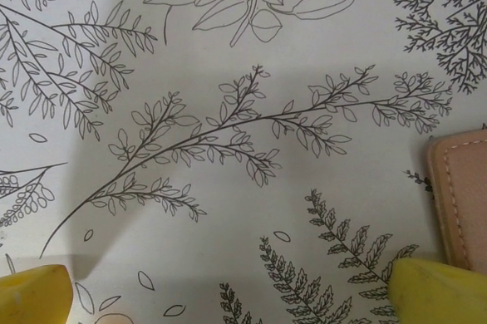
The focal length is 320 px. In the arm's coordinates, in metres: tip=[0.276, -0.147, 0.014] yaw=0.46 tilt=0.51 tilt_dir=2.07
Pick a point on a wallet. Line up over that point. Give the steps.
Wallet: pixel (457, 158)
Spot straight below the gripper: (231, 275)
Gap right in the image ≈ 0.064 m
Gap up in the image ≈ 0.034 m
Image right, in the arm's axes = (cos(yaw), sin(yaw)) = (cos(0.46), sin(0.46)) = (0.896, 0.444)
Image up, in the arm's axes = (-sin(yaw), cos(yaw)) = (-0.444, 0.896)
Move = gap right × image right + gap up × image up = 0.064 × (0.896, 0.444) + 0.034 × (-0.444, 0.896) = (0.042, 0.059) m
Target = tip + move = (0.276, -0.147) + (0.042, 0.059) = (0.318, -0.088) m
Distance to move = √(0.042² + 0.059²) = 0.072 m
Already lined up (within 0.02 m)? 0.072 ≥ 0.02, so no
